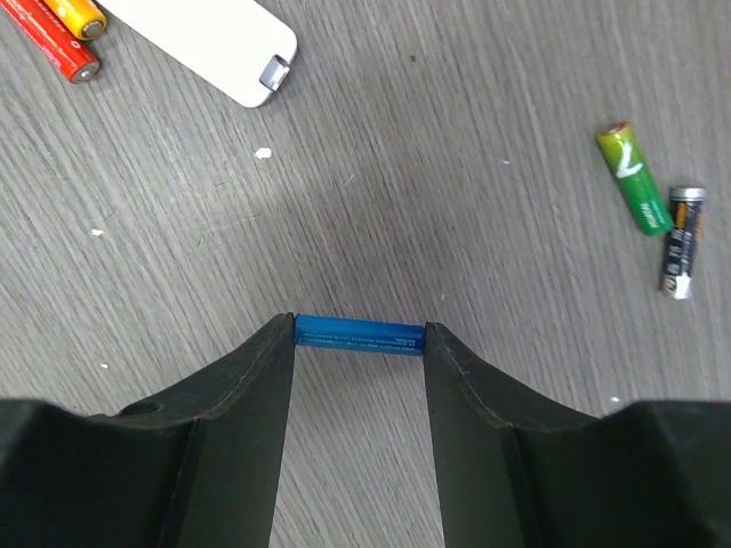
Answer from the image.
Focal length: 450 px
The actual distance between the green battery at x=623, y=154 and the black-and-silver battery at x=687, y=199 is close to 3cm.
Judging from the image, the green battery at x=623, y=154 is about 4cm long.
